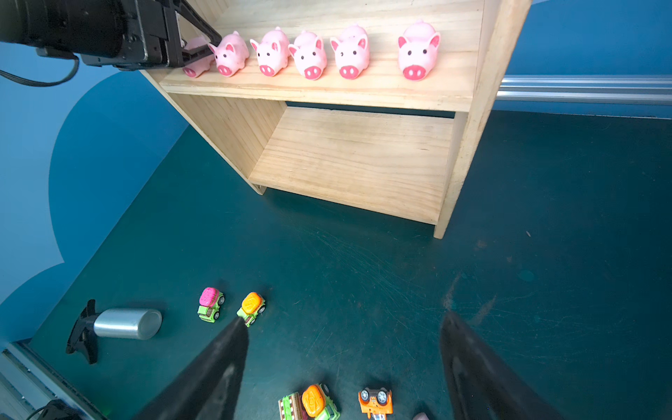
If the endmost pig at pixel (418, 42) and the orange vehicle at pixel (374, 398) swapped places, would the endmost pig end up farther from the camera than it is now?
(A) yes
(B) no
A
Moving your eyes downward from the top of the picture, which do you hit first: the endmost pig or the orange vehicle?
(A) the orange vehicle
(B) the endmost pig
B
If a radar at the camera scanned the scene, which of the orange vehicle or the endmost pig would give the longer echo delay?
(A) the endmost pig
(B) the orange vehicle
B
